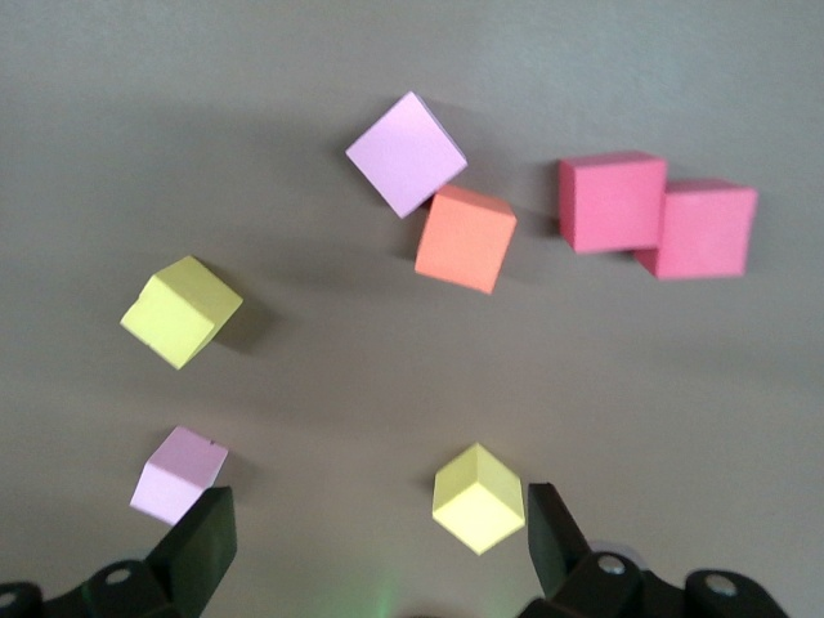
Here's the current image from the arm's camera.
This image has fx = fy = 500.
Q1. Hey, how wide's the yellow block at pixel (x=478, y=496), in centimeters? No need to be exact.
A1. It's about 9 centimeters across.

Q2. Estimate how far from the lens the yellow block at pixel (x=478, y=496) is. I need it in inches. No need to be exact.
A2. Approximately 18 inches.

